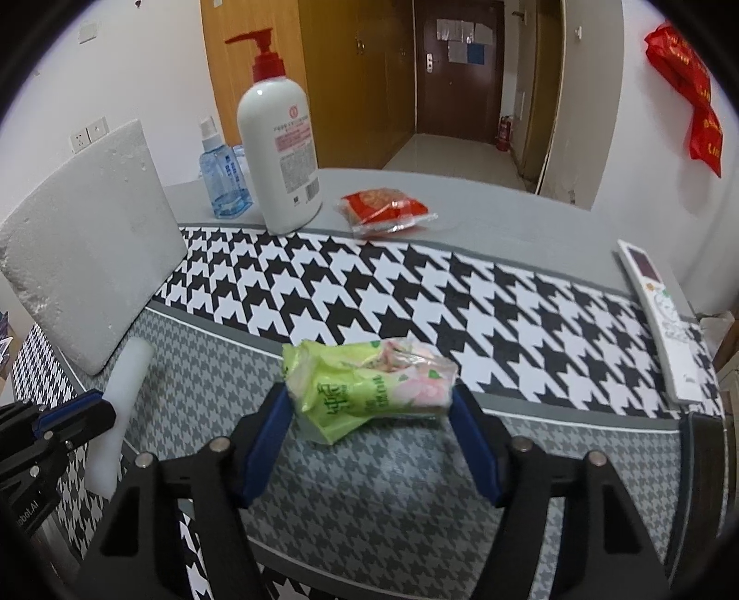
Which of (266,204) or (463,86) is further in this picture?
(463,86)

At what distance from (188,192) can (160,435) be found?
438mm

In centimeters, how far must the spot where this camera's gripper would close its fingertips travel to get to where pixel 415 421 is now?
3.0

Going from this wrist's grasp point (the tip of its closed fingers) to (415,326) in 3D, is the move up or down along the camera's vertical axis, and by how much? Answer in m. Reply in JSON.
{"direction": "up", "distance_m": 0.029}

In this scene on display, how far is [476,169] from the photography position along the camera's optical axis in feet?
7.239

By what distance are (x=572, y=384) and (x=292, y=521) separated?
0.175 metres

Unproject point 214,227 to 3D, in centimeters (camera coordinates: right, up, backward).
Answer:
(-18.4, 10.2, -28.6)

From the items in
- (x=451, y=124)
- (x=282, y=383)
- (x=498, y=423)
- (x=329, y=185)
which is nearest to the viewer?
(x=498, y=423)

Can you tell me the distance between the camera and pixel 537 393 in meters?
0.139

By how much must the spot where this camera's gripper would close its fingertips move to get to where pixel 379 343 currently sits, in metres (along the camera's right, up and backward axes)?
(0.003, 0.024, 0.007)

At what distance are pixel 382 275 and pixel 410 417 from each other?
0.391ft

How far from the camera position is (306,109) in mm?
201

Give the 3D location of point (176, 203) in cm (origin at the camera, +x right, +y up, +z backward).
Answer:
(-32.8, 18.8, -37.0)

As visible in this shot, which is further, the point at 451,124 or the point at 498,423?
the point at 451,124

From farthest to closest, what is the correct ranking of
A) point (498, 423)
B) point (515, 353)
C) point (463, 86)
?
point (463, 86) → point (515, 353) → point (498, 423)

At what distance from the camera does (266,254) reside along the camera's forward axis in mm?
239

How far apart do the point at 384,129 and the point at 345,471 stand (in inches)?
98.69

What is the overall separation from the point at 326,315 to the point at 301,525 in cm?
13.0

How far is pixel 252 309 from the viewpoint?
0.195 m

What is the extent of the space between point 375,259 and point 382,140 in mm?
2303

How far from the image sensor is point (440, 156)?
2435 mm

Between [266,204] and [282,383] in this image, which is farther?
[266,204]

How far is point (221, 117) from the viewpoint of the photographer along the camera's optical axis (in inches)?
44.22

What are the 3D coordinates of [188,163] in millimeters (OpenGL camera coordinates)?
(-922, 764, -1065)

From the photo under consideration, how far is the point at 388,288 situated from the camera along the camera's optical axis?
0.200 m

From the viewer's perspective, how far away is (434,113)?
9.121 feet

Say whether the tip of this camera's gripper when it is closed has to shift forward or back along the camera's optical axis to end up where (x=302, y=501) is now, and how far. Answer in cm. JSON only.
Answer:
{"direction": "back", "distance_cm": 1.8}
